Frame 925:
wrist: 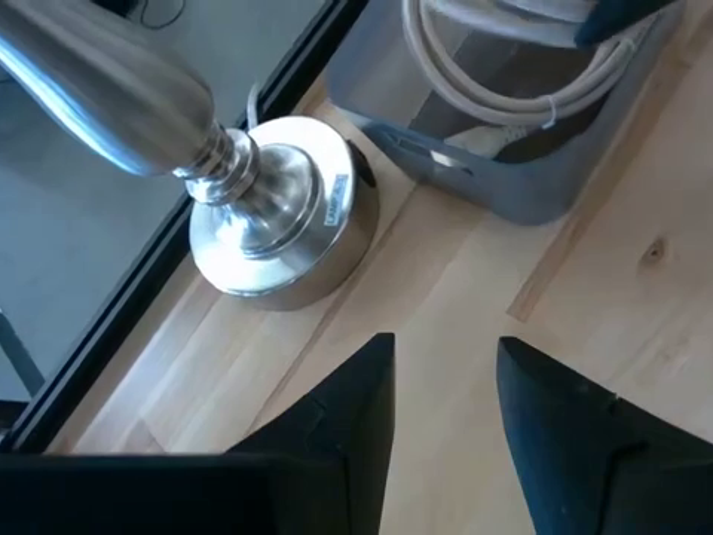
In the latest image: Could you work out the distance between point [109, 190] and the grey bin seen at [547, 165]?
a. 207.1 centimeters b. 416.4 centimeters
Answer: a. 207.1 centimeters
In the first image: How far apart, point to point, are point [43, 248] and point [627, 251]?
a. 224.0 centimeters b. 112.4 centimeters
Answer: a. 224.0 centimeters
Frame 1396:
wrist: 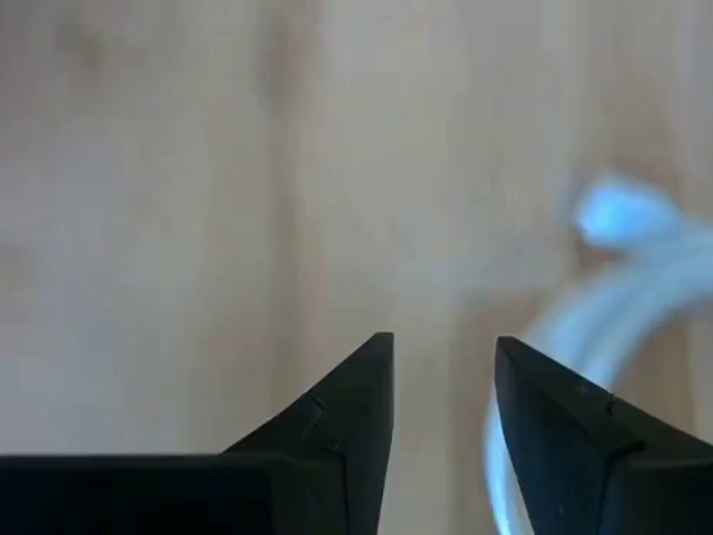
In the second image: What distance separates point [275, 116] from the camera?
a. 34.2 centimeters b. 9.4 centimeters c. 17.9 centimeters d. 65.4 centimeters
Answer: c. 17.9 centimeters
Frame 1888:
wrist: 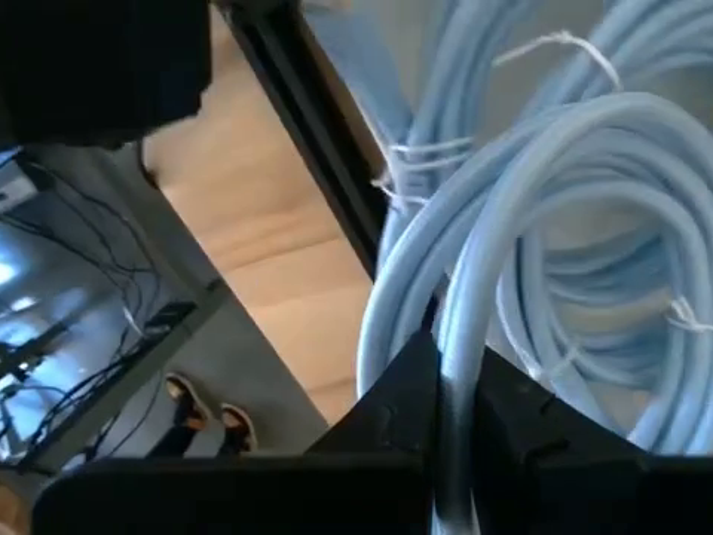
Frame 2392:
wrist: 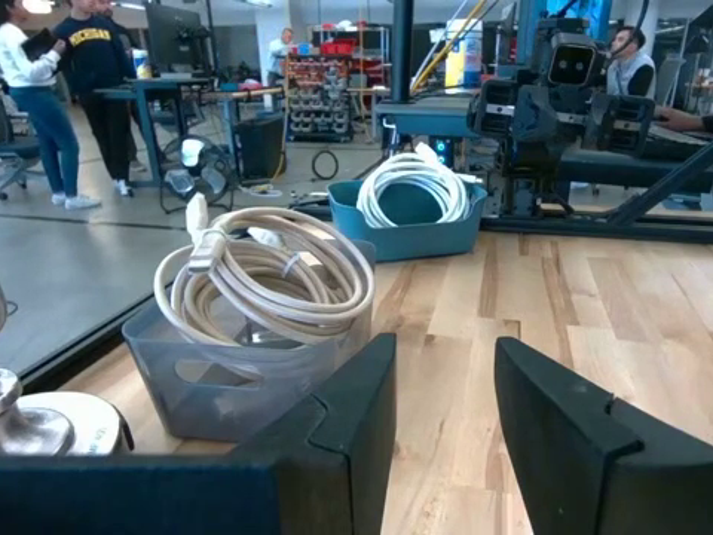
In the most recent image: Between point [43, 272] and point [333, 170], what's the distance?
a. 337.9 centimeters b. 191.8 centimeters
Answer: b. 191.8 centimeters
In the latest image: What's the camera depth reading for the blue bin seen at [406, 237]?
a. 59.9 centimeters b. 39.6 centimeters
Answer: a. 59.9 centimeters
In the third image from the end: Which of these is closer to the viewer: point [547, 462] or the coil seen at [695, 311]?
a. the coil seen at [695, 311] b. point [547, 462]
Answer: b. point [547, 462]
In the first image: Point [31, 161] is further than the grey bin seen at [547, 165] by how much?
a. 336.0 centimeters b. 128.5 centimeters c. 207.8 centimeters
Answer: c. 207.8 centimeters
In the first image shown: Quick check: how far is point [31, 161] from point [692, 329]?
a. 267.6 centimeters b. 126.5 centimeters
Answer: a. 267.6 centimeters
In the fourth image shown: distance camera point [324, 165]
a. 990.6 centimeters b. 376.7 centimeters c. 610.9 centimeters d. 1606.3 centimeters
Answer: b. 376.7 centimeters
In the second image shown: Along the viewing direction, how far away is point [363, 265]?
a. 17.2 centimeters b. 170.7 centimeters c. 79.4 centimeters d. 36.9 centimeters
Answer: a. 17.2 centimeters
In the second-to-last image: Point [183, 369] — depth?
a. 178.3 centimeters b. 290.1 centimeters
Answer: a. 178.3 centimeters
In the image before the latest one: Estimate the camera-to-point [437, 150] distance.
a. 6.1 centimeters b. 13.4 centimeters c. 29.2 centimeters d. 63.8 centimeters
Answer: b. 13.4 centimeters
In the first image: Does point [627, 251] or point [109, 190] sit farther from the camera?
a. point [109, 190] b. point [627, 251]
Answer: a. point [109, 190]
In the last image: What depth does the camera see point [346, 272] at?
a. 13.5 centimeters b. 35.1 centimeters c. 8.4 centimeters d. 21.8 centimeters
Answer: b. 35.1 centimeters
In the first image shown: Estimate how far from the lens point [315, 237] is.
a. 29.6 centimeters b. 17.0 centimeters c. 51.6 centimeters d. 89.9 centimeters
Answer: a. 29.6 centimeters
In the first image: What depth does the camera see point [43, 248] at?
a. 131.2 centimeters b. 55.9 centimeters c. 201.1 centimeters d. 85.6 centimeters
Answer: c. 201.1 centimeters
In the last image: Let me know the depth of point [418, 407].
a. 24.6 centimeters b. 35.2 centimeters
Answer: b. 35.2 centimeters
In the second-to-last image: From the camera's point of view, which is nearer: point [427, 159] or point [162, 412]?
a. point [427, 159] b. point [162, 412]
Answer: a. point [427, 159]
